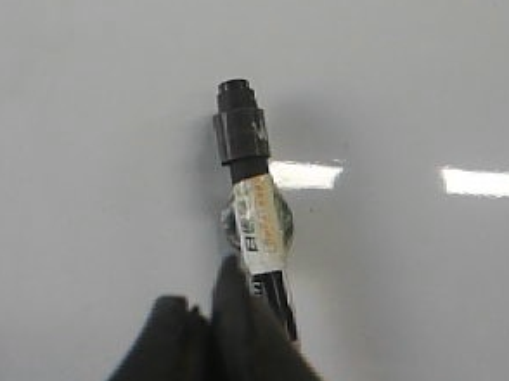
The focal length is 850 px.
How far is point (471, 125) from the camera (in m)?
0.373
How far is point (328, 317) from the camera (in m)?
0.361
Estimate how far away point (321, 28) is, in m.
0.378
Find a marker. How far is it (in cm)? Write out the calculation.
Location: (241, 127)
Edges: (234, 217), (280, 207)
Size in the image = sqrt((280 - 234)**2 + (217 - 207)**2) = 47 px
Real size ~ 2.0 cm
Distance from the camera = focal length * real size / size in the image = 850 * 2.0 / 47 = 36.2 cm
